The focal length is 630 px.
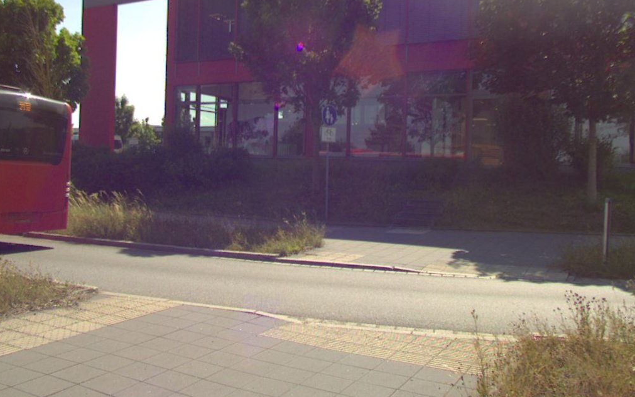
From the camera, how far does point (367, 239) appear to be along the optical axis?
46.6 feet

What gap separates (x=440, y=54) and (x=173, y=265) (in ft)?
57.2

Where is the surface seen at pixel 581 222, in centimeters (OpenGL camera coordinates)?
(646, -56, -1649)

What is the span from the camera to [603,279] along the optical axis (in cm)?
1005

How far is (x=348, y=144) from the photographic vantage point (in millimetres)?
26550

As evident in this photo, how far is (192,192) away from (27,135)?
472 inches

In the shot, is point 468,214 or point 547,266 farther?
point 468,214

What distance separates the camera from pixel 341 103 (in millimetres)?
20252

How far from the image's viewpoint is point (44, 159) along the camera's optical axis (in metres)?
10.3

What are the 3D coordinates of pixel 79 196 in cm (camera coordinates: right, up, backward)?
(-442, 2, -1124)

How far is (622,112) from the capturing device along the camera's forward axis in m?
16.5

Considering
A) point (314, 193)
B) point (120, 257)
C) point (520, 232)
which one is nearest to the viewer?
point (120, 257)

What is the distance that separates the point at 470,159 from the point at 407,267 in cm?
1470

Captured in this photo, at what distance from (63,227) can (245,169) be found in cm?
1178

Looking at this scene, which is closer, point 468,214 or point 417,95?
point 468,214

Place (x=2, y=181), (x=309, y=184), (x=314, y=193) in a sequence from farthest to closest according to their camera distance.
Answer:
(x=309, y=184) > (x=314, y=193) > (x=2, y=181)

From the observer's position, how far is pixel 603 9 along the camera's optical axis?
1554cm

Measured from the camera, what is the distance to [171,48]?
30.6 meters

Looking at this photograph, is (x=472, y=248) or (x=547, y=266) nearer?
(x=547, y=266)

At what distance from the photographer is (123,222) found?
13.1 m

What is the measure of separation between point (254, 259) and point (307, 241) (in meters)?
1.49

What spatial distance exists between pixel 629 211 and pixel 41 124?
14349 mm

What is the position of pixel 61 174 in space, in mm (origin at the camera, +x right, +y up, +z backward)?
(-4577, 395, -10786)
